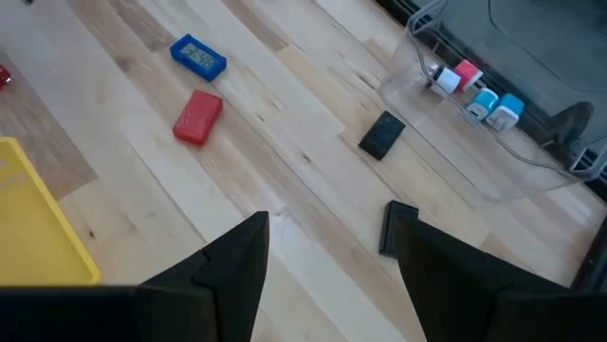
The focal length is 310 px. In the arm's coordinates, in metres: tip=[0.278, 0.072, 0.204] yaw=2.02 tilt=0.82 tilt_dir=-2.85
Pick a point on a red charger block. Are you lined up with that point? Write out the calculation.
Red charger block: at (203, 108)
Going straight down, the gripper lands at: (276, 287)
Gap right in the picture ≈ -0.094 m
Gap up in the picture ≈ 0.190 m
Picture right, in the arm's axes = (cos(yaw), sin(yaw)) = (cos(2.02), sin(2.02)) = (-0.434, 0.901)
Picture up, in the arm's axes = (-sin(yaw), cos(yaw)) = (-0.901, -0.434)
Move = gap right × picture right + gap up × picture up = -0.094 × (-0.434, 0.901) + 0.190 × (-0.901, -0.434) = (-0.130, -0.167) m
New position = tip + move = (0.278, 0.072) + (-0.130, -0.167) = (0.148, -0.095) m
Distance to move = √((-0.130)² + (-0.167)²) = 0.212 m
Lined up (within 0.02 m)? 0.212 ≥ 0.02, so no
